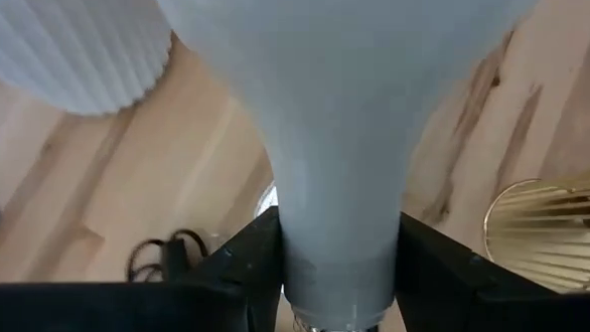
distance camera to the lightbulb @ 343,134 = 7 cm.
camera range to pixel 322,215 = 8 cm.
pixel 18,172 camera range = 26 cm.
